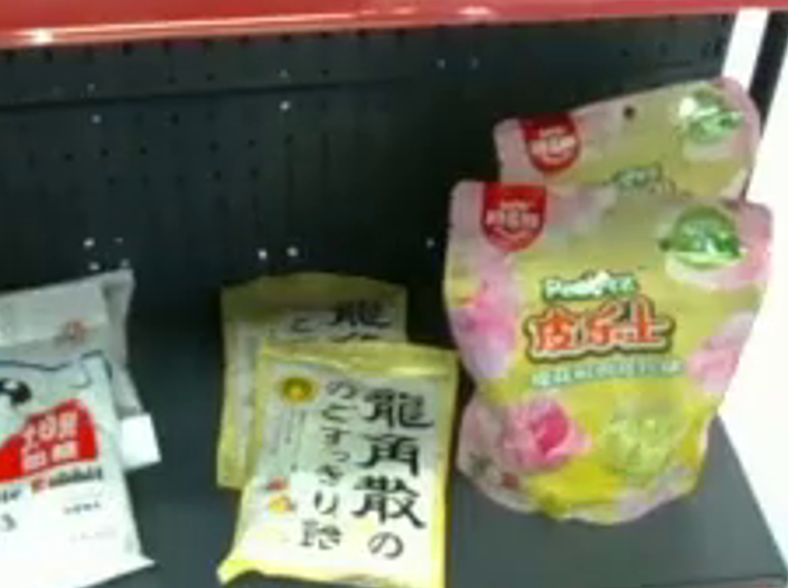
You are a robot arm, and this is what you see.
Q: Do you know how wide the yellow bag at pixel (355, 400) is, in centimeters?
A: 12.0
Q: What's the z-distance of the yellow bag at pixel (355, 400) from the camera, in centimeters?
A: 74.4
